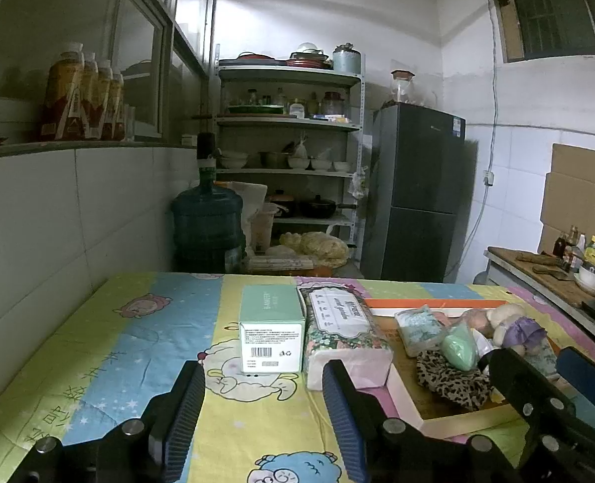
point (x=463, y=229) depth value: 85.8 inches
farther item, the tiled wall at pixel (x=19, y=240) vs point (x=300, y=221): point (x=300, y=221)
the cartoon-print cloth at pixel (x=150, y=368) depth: 11.4 inches
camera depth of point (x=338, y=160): 89.8 inches
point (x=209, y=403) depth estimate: 9.9 inches
